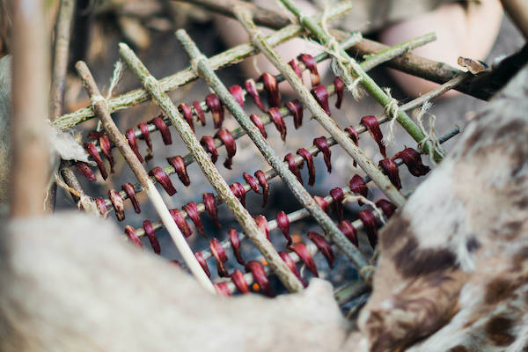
the thin wooden stick at (288, 113) z distance from camera - 0.726 m.
the dark red skewered piece at (374, 132) z distance from camera - 0.689 m.
the white string knot at (430, 132) z distance from camera - 0.615 m.
